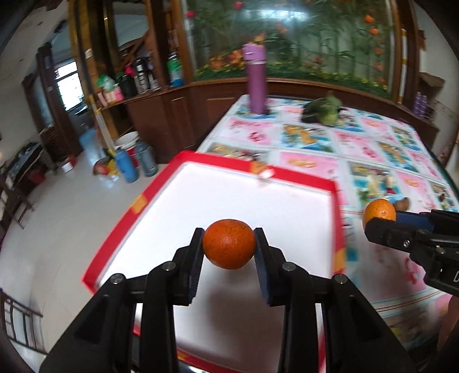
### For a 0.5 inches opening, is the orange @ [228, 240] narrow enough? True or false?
false

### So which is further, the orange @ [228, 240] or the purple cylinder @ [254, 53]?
purple cylinder

